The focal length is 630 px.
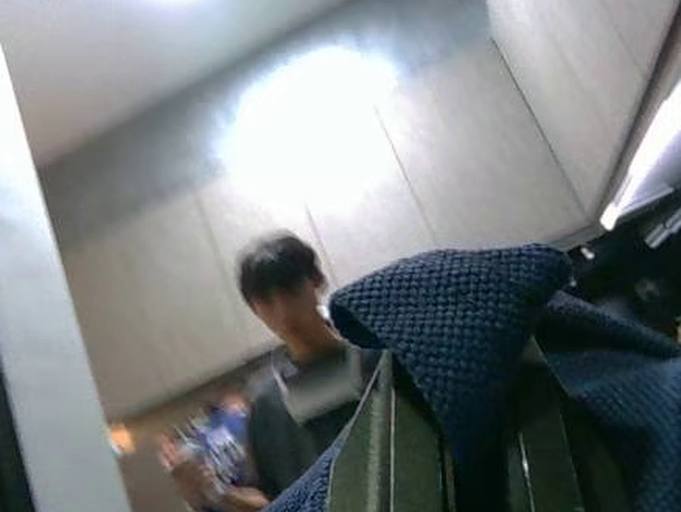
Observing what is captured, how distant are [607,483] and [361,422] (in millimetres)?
29

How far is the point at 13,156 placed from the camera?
131.1cm

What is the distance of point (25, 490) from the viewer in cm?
93.8

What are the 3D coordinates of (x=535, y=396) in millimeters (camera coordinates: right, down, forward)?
(24, 17, 75)

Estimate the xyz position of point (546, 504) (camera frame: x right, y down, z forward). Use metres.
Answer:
(0.022, 0.027, 0.066)

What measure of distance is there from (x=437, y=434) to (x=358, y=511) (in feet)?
0.043

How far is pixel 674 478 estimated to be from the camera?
7.0cm

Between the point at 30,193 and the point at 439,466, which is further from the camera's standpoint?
the point at 30,193

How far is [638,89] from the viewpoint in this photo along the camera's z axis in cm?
93.9

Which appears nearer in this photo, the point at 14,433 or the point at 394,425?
the point at 394,425

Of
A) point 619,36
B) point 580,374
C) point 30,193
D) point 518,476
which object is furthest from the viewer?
point 30,193

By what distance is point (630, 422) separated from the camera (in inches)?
3.04

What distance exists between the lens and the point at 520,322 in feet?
0.261

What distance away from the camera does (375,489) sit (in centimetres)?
6.9

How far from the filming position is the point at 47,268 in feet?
4.145

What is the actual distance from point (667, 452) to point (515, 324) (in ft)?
0.076

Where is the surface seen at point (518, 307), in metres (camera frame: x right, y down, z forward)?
(0.023, 0.007, 0.080)

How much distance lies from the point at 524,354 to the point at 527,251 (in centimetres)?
1.5

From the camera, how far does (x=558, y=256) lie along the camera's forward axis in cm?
8.8

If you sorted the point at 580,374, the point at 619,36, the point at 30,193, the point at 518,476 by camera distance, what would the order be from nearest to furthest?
the point at 518,476 < the point at 580,374 < the point at 619,36 < the point at 30,193

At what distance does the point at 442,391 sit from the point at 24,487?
103.2cm

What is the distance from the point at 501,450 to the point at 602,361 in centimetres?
3.5

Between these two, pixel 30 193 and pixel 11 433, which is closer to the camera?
pixel 11 433
